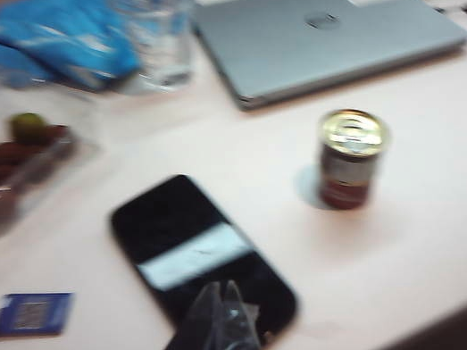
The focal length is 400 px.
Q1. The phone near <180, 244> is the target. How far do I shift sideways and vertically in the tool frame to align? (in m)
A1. left 0.057 metres and down 0.154 metres

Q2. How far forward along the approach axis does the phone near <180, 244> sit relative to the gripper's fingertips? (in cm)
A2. roughly 17.9 centimetres

